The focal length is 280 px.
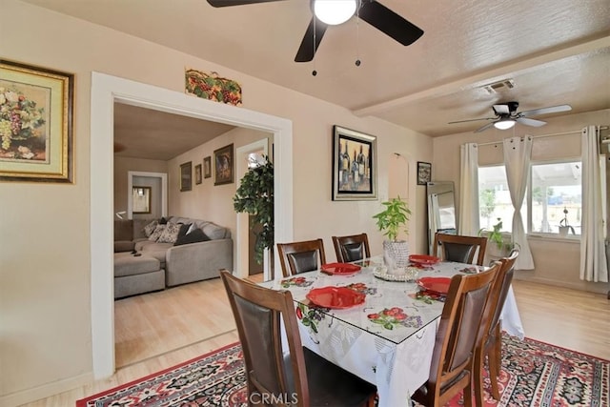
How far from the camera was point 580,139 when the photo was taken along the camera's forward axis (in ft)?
12.4

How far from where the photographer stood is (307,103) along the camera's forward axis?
125 inches

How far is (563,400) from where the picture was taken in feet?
5.63

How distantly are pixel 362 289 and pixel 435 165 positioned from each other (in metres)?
4.52

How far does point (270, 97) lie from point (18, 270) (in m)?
2.33

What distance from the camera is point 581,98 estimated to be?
324cm

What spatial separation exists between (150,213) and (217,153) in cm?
387

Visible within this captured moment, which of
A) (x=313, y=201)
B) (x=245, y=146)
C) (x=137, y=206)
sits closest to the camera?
(x=313, y=201)

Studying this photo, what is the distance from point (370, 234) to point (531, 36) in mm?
2668

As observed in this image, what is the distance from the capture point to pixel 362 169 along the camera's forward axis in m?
3.83

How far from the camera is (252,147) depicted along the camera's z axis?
404 cm

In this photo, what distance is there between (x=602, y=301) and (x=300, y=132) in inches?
165

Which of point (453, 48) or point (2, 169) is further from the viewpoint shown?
point (453, 48)

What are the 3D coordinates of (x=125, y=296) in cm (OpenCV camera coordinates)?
(-237, 123, 364)

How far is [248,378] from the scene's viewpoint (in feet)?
4.03

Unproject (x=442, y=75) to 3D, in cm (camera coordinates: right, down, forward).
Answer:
(131, -122, 263)

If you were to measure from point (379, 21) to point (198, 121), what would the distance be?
344 cm

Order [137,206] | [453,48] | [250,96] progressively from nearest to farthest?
[453,48] < [250,96] < [137,206]

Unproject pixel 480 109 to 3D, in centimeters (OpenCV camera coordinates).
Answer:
(230, -123, 360)

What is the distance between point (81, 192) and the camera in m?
1.83

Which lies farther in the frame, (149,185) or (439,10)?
(149,185)

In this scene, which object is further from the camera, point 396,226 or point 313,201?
point 313,201

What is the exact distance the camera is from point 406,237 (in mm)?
5035
